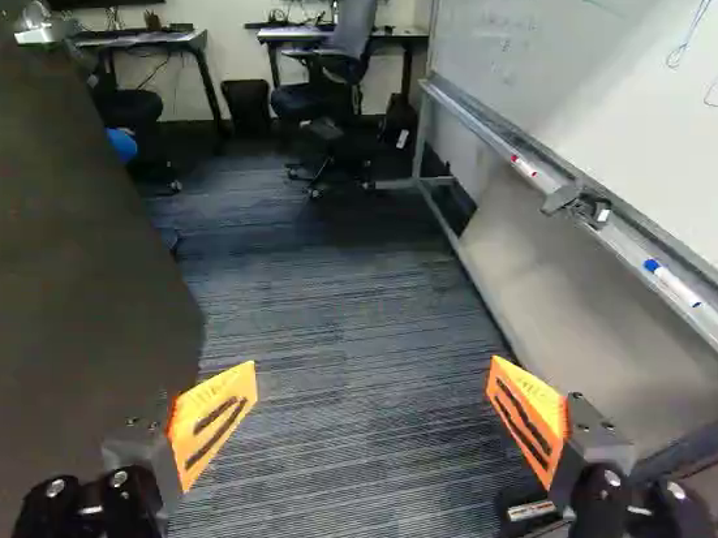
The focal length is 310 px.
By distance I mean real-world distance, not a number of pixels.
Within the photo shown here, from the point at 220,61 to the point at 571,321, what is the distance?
3.101 m

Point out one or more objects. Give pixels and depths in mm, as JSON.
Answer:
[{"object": "office chair", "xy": [335, 54], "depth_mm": 1585}, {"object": "whiteboard", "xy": [589, 86], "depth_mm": 746}, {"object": "door panel", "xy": [47, 270], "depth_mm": 566}]

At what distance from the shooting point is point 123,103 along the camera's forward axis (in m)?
1.832

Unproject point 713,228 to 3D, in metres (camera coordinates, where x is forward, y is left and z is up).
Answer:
(0.515, -0.614, 0.071)

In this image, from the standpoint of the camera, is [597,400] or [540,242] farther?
[540,242]

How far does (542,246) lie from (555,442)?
44.82 inches

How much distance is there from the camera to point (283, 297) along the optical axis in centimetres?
142.4

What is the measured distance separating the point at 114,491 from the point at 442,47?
1.854 metres

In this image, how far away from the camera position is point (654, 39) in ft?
1.930

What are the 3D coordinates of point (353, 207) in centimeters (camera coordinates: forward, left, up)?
(199.8, 3.2, 38.3)

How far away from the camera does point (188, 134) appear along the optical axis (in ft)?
9.495

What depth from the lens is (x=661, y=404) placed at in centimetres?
68.3

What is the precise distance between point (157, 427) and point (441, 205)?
2067 millimetres

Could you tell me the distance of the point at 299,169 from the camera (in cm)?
238.2

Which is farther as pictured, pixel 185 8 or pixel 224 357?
pixel 185 8

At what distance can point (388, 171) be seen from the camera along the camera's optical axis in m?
2.388

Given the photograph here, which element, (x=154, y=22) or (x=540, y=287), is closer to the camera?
(x=540, y=287)

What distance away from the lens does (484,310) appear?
4.476 ft
